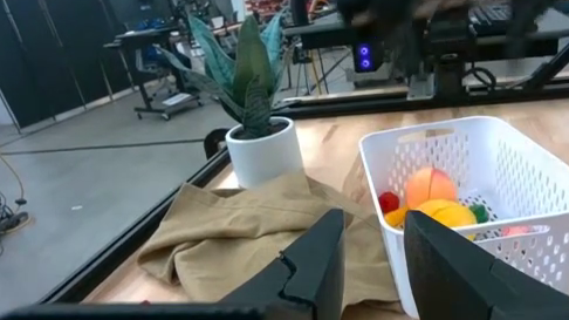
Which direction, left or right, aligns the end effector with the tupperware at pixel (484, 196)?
The side of the gripper that the tupperware at pixel (484, 196) is on is the right.

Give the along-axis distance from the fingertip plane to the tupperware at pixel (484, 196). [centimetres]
The gripper's remaining advance to be level with the tupperware at pixel (484, 196) is 28.3 cm.

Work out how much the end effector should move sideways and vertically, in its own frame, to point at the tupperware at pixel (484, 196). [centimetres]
The sideways and vertical offset from the gripper's axis to the tupperware at pixel (484, 196) is 14.7 cm to the right and 12.5 cm down.

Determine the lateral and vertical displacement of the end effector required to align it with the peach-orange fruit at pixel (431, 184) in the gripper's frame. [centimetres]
The sideways and vertical offset from the gripper's axis to the peach-orange fruit at pixel (431, 184) is 7.6 cm to the right and 9.2 cm down.

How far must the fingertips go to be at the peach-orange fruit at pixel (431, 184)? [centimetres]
The Euclidean distance from the gripper fingertips to the peach-orange fruit at pixel (431, 184) is 26.7 cm.

